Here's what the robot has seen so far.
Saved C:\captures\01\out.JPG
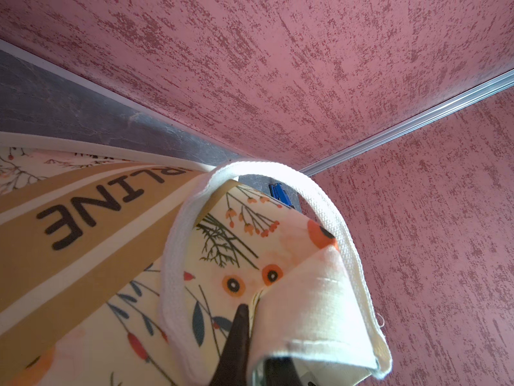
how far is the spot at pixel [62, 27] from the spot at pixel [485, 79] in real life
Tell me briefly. Estimated: 39.5 inches.
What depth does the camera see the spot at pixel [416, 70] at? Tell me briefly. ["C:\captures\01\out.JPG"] The camera is 20.4 inches from the spot at pixel [416, 70].
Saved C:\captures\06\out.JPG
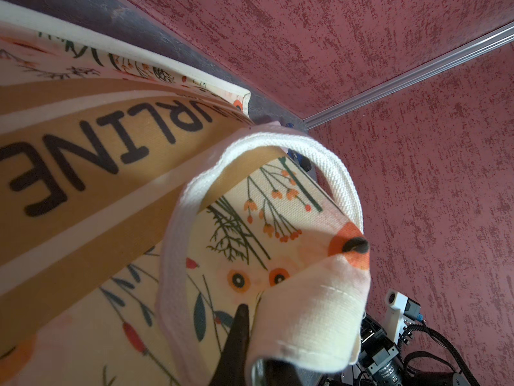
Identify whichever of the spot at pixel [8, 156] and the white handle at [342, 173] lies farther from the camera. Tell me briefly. The white handle at [342, 173] is farther.
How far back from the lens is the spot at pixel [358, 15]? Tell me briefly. Looks like 17.6 inches.
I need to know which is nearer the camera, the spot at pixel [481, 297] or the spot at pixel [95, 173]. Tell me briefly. The spot at pixel [95, 173] is in front.
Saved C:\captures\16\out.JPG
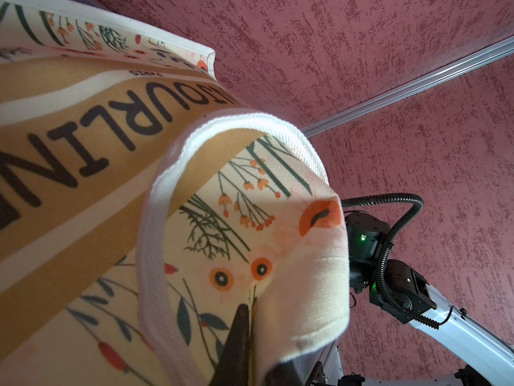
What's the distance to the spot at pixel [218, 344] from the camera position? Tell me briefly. It's about 4.1 inches away.
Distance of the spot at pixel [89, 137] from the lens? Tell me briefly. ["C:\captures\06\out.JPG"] Around 4.8 inches.
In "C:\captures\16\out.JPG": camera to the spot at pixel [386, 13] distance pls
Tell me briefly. Maybe 17.8 inches.
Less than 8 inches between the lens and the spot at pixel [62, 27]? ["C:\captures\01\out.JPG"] nope
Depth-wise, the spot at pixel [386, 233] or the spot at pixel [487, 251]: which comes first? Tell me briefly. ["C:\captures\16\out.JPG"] the spot at pixel [386, 233]
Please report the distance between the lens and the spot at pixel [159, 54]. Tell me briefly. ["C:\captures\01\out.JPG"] It's 13.5 inches away.
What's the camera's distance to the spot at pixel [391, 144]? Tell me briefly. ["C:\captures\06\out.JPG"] 29.6 inches, roughly.
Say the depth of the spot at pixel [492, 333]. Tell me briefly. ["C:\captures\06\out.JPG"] I'd say 24.2 inches.
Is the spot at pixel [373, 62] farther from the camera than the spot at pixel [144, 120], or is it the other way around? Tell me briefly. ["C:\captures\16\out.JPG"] the spot at pixel [373, 62]
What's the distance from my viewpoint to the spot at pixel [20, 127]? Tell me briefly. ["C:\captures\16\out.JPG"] About 3.8 inches from the camera.
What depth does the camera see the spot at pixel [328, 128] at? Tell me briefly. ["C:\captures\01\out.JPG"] Somewhere near 26.9 inches.
